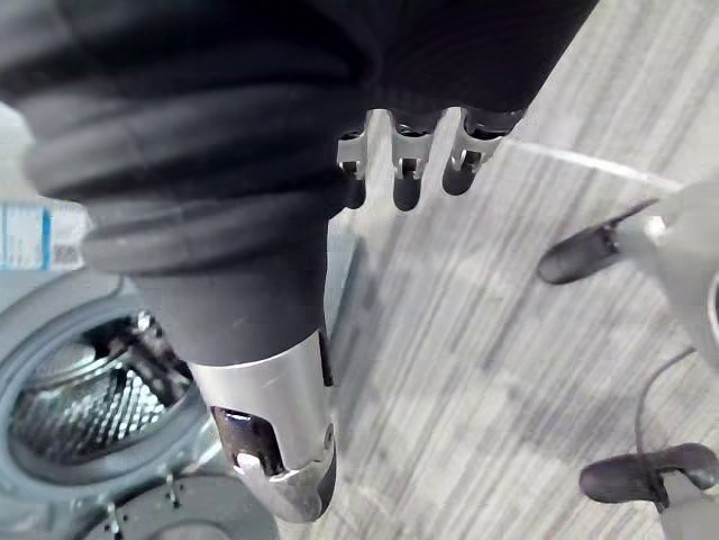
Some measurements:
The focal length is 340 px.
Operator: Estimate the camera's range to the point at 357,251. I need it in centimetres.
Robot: approximately 78.6 cm
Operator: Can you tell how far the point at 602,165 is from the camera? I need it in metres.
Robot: approximately 0.513 m
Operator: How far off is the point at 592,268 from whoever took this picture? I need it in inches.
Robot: approximately 20.2 in
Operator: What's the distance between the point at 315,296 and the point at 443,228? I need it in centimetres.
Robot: approximately 63.2 cm
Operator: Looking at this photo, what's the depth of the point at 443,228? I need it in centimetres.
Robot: approximately 65.8 cm
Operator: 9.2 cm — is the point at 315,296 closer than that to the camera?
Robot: yes
